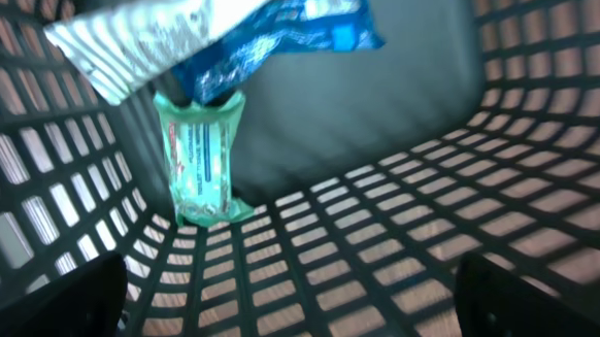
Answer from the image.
Q: In this picture, the white packet seen at 125,41 is left of the gripper or right? Use a full sentence.
A: Relative to the end effector, the white packet seen at 125,41 falls on the left.
Q: Left or right of the gripper: the mint-green packet seen at 198,129? Use a full sentence.
A: To line up with the mint-green packet seen at 198,129, the gripper must shift left.
Q: Looking at the wrist camera feed, what's the up/down separation between the white packet seen at 125,41 and the gripper's pointing line (millimetres)? Use a full sentence.
A: In end-effector coordinates, the vertical delta from the gripper's pointing axis to the white packet seen at 125,41 is 36 mm up.
Q: The white packet seen at 125,41 — how far ahead of the fingertips along the approach axis (millimetres)? Use a full sentence.
A: Along the gripper's pointing direction, the white packet seen at 125,41 lies ahead of the fingertips by 198 mm.
Q: How far into the scene is the mint-green packet seen at 198,129, counting from the camera (millimetres)? Use a full sentence.
A: Measured from the camera, the mint-green packet seen at 198,129 is 279 mm away.
